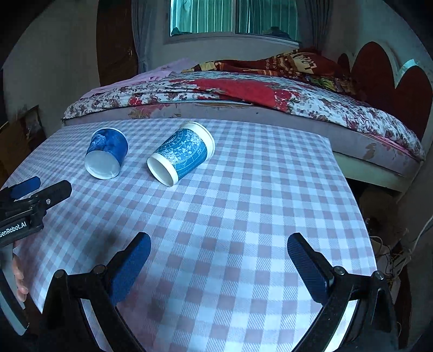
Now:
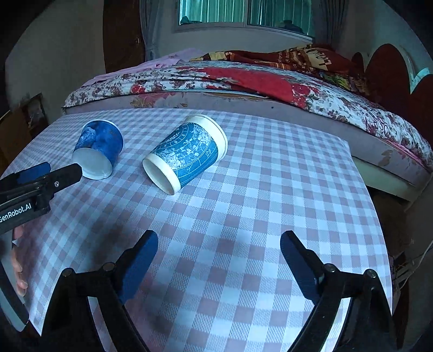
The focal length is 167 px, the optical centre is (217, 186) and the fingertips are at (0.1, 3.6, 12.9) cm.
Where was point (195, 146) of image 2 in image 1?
[188, 146]
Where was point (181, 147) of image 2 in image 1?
[178, 147]
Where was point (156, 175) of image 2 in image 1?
[158, 170]
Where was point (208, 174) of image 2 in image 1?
[200, 170]
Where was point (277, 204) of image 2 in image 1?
[257, 190]
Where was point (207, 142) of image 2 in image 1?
[198, 143]
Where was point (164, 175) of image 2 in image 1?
[166, 168]
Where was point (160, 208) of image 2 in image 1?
[162, 197]
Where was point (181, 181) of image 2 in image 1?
[178, 173]
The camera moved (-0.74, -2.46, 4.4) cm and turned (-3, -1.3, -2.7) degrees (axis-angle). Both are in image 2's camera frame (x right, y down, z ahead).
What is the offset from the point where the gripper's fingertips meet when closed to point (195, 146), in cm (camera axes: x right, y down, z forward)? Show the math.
Match in image 1: (188, 146)
Lens distortion: too large to triangulate
Estimated depth ≈ 16.9 cm
Right of the camera ≈ -2.4 cm
Down from the camera ≈ -4.1 cm
From the fingertips = (right, down, depth) - fingertips = (-2.4, -4.1, 16.9) - (0.1, 3.6, 12.9) = (-2.5, -7.7, 4.0) cm
Is that point where the fingertips would close? no
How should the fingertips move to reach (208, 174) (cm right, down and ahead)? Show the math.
Match in image 1: (200, 170)
Lens distortion: small
With the camera's turn undone = (200, 170) rotated by (3, 1.3, 2.7) degrees = (205, 160)
Disparity in y = 160 - 174 = -14 px
Pixels from centre = 160 - 186 = -26 px
Depth = (focal length · move down - pixels from centre · move ahead) / disparity = (167 · (-2.46) - (-26) · 4.4) / (-14) = (-410.82 - (-114.4)) / (-14) = -296.42 / (-14) = 21.2 cm
Right of the camera = (x - centre x) · depth / focal length = (208 - 217) · 21.2 / 167 = -1.1 cm
Down from the camera = (y - centre y) · depth / focal length = (174 - 186) · 21.2 / 167 = -1.5 cm
From the fingertips = (right, down, depth) - fingertips = (-1.1, -1.5, 21.2) - (0.1, 3.6, 12.9) = (-1.2, -5.1, 8.3) cm
Is that point where the fingertips would close? no
